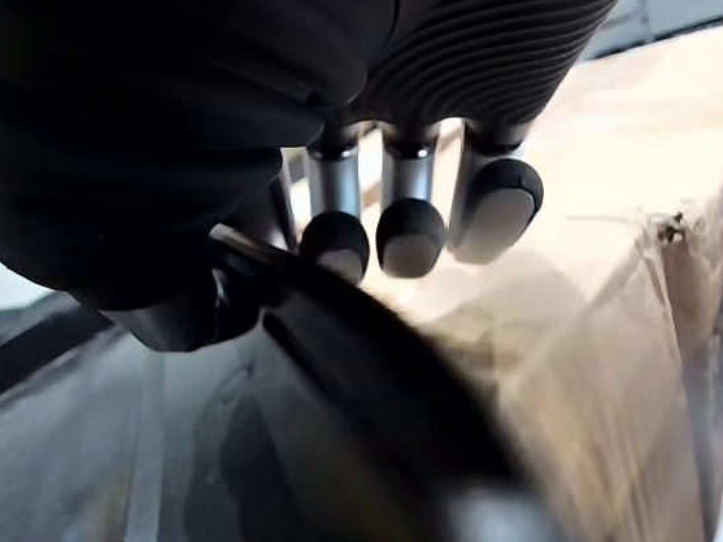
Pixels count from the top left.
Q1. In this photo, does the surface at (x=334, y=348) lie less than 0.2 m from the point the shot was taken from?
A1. yes

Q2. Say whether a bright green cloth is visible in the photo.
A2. No, there is no bright green cloth in view.

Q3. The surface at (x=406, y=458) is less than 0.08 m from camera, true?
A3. yes

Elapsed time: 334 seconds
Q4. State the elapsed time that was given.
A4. The elapsed time given is 334 seconds.

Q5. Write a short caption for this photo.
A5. Black robotic hand gripping a dark object

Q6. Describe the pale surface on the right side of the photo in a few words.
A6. A light tan, wood-like or cardboard-like surface

